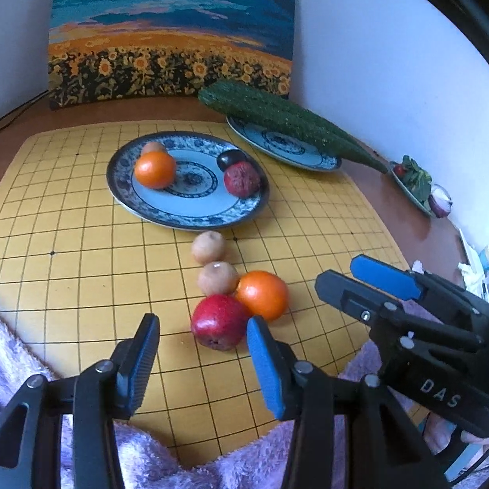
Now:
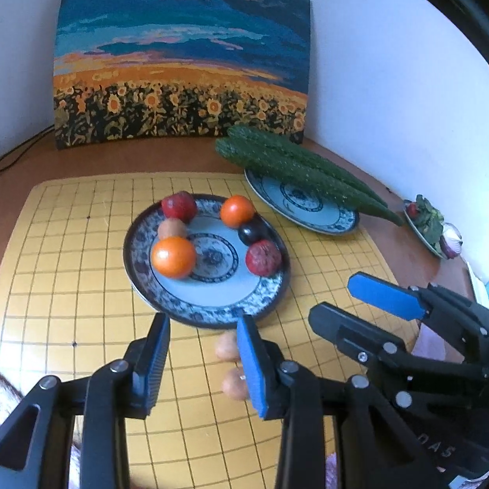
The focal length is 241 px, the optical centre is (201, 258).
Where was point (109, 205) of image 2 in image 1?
[97, 144]
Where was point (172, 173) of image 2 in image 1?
[157, 121]
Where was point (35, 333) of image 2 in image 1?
[16, 248]
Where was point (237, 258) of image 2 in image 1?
[216, 181]
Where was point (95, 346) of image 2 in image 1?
[72, 252]
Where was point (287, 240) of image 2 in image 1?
[268, 173]
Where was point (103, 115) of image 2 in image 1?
[94, 77]
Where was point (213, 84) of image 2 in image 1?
[199, 49]
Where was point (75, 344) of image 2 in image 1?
[53, 253]
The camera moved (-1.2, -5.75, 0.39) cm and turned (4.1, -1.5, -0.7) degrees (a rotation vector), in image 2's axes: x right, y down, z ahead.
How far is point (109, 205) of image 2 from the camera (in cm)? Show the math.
Same point in image 1: (97, 144)
Lens distortion: too large to triangulate
Depth by eye ≈ 24.5 cm
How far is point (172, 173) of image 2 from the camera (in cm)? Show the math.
Same point in image 1: (157, 121)
Lens distortion: too large to triangulate
Depth by eye ≈ 29.8 cm
